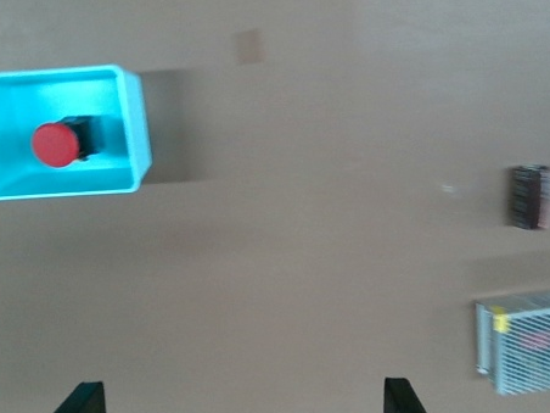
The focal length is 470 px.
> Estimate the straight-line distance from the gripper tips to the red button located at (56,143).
About 12.5 in
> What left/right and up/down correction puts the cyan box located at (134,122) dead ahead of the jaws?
Left: 4.6 in, up: 4.7 in
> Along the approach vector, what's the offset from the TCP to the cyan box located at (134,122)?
About 10.5 in
